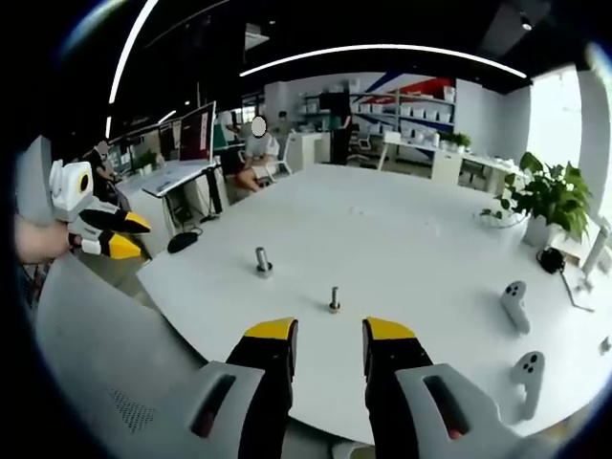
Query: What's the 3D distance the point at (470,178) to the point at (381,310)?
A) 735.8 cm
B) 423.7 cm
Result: B) 423.7 cm
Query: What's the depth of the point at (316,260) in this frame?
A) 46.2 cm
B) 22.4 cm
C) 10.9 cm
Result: A) 46.2 cm
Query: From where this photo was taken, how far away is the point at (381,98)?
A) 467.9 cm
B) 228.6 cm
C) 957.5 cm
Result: A) 467.9 cm
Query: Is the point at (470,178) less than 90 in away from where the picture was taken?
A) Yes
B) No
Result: B) No
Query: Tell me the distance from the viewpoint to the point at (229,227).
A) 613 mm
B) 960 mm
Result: A) 613 mm
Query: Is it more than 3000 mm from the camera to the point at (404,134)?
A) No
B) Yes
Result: B) Yes
